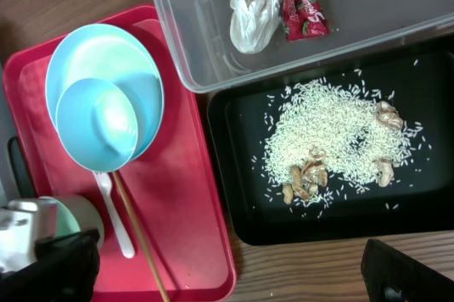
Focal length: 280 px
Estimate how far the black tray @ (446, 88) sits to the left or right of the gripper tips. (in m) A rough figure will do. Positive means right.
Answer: 0.22
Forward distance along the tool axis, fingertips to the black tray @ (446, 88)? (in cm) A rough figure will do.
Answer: 21
